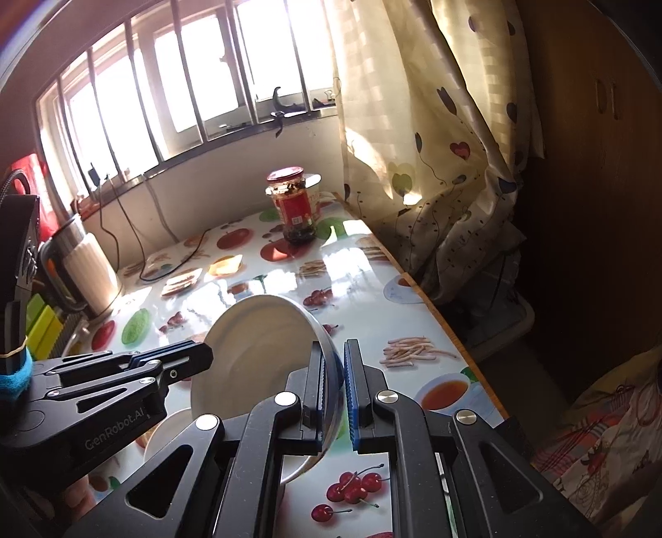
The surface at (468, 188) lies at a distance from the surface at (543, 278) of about 18.4 inches.
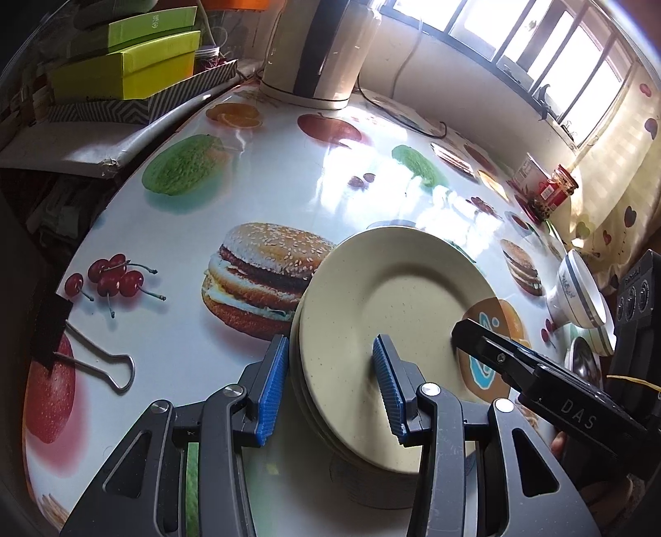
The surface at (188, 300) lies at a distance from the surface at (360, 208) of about 6.1 inches.
